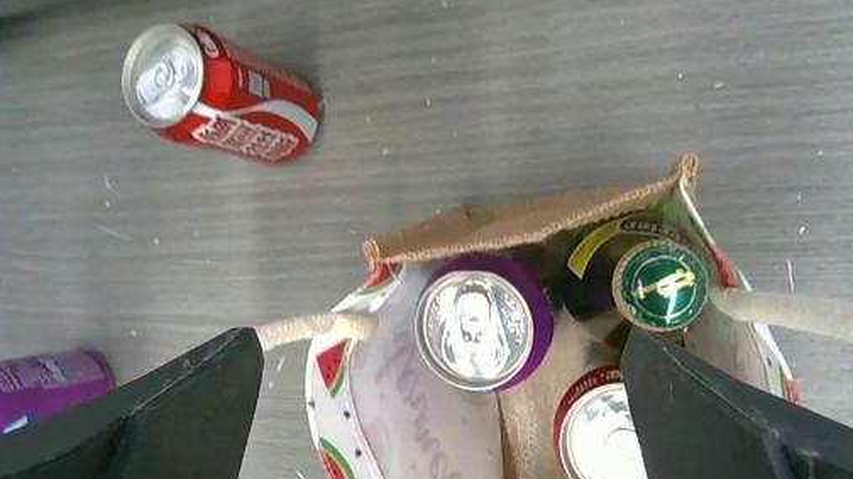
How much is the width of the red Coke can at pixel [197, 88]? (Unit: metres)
0.058 metres
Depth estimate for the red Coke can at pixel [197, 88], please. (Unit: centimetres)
34.3 centimetres
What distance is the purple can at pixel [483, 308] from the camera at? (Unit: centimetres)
29.2 centimetres
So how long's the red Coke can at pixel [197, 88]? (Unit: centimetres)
11.8 centimetres
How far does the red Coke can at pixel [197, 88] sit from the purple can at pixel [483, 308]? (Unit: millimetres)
190 millimetres
